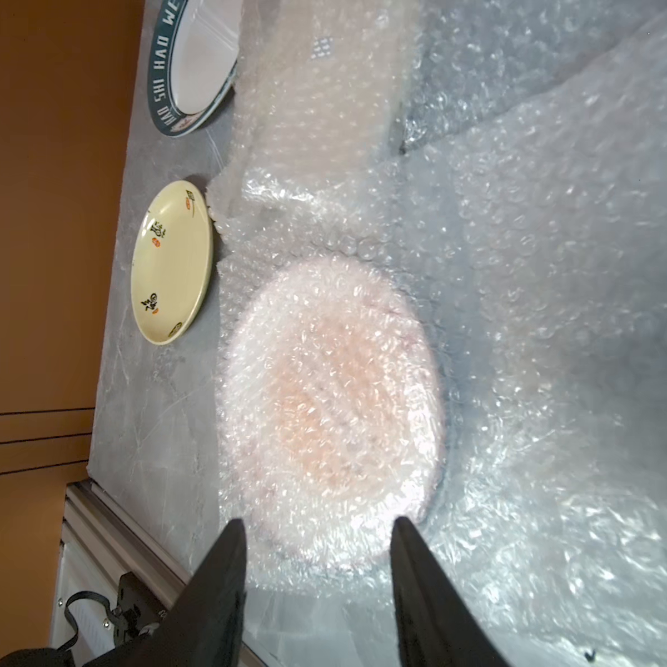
claw alignment to the bubble wrap located at (617, 246): Right by 12.1 centimeters and up by 4.7 centimeters.
the bubble wrap located at (617, 246) approach depth from the gripper tips: 8.9 centimeters.
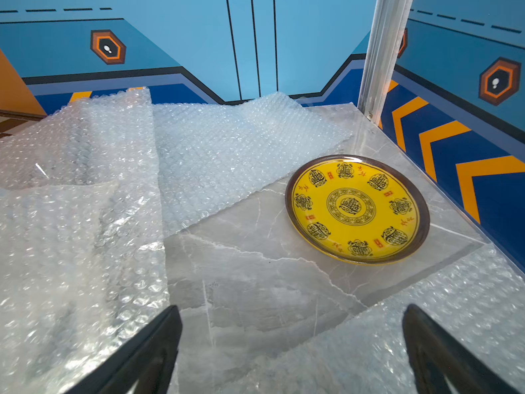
the bubble wrap located at (228, 150) approach depth from the gripper tips: 23.0 centimeters.
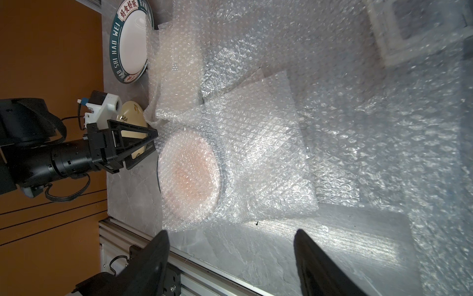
the bubble wrap located at (247, 123) approach depth from the gripper tips: 20.4 centimeters.
